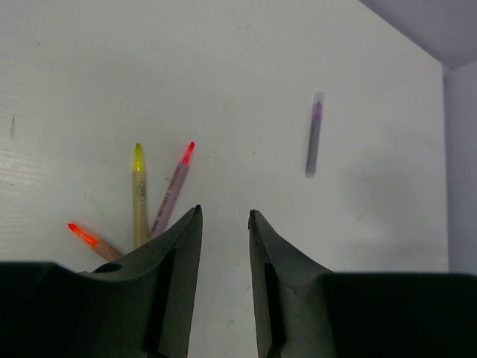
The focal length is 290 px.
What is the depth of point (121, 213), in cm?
25.5
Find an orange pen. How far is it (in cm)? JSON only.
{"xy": [98, 245], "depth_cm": 24.0}
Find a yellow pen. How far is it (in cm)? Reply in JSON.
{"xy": [139, 212], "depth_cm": 26.0}
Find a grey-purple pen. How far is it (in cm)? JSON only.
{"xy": [317, 113], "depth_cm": 40.3}
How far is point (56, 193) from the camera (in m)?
0.23
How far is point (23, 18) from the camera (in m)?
0.23
